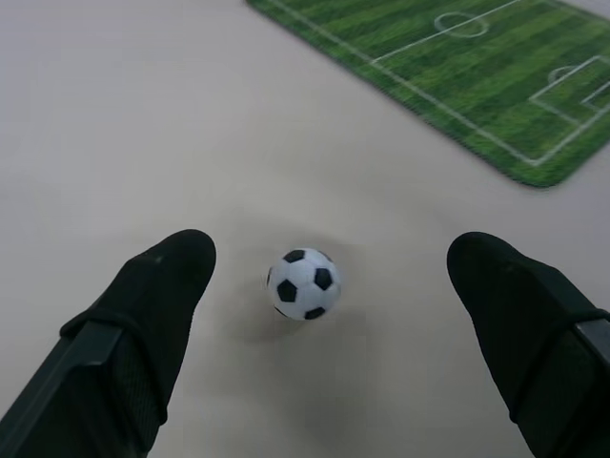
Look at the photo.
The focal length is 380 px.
[request] will need to grip the soccer ball, how wide is it
(in metres)
[reply] 0.021 m.
